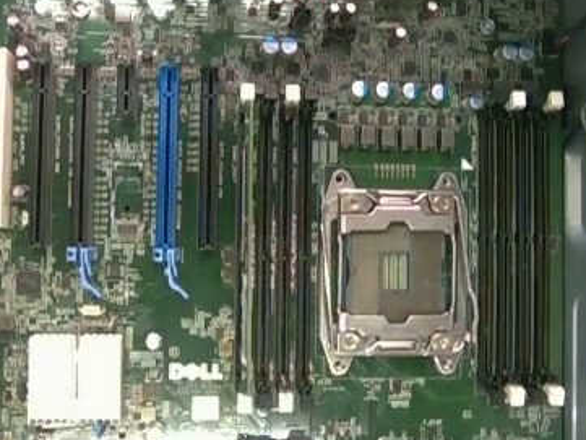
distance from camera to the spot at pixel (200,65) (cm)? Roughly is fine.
33
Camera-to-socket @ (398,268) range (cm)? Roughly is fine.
34
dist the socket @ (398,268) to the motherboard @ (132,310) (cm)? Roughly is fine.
14
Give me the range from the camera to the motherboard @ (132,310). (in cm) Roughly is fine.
32
